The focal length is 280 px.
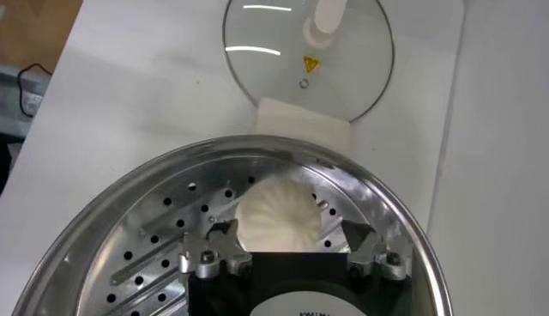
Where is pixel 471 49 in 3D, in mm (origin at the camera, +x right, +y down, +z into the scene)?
(328, -186, 471)

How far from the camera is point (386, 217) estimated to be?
0.25m

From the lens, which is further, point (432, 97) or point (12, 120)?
point (12, 120)

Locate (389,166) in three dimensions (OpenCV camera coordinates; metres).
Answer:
(0.185, 0.011, 0.461)

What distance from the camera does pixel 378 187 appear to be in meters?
0.22

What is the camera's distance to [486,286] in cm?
33.2

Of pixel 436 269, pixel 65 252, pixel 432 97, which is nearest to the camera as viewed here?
pixel 65 252

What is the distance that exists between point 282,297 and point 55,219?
37.9 cm

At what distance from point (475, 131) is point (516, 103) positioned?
0.07 m

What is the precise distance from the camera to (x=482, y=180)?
0.38 meters

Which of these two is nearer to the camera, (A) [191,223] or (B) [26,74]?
(A) [191,223]

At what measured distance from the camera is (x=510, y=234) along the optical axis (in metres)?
0.32

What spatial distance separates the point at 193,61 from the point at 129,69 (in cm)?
9.1

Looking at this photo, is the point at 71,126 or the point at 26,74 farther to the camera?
the point at 26,74

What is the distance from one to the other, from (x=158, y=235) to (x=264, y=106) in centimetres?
14.7

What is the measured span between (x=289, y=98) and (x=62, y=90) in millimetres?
322

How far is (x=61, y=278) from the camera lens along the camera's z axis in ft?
0.61

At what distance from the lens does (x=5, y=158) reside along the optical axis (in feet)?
2.47

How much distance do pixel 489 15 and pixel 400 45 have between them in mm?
134

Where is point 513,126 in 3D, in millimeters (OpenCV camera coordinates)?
(298, -41, 351)

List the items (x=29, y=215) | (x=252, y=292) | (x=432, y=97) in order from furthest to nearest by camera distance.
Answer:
1. (x=432, y=97)
2. (x=29, y=215)
3. (x=252, y=292)

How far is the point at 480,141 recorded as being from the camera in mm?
398

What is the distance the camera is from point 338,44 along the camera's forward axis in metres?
0.47
